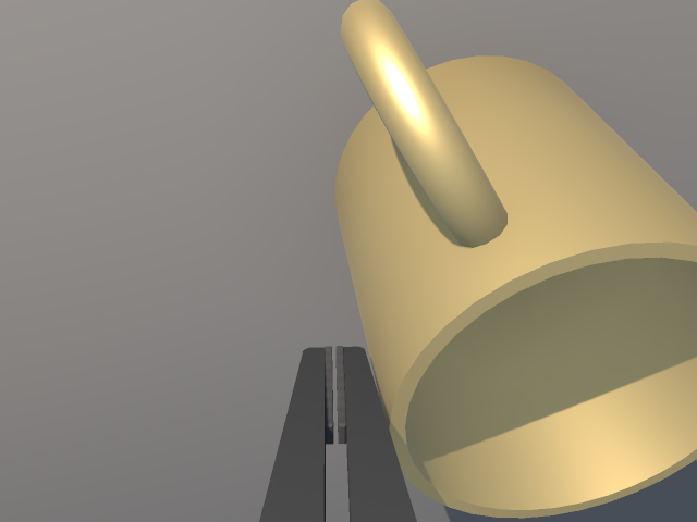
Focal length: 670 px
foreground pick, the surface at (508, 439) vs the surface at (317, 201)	The surface at (508, 439)
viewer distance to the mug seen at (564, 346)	180 mm
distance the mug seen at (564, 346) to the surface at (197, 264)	105 mm
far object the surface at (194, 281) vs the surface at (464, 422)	The surface at (194, 281)
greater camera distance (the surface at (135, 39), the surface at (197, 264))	The surface at (197, 264)
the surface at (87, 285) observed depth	194 mm
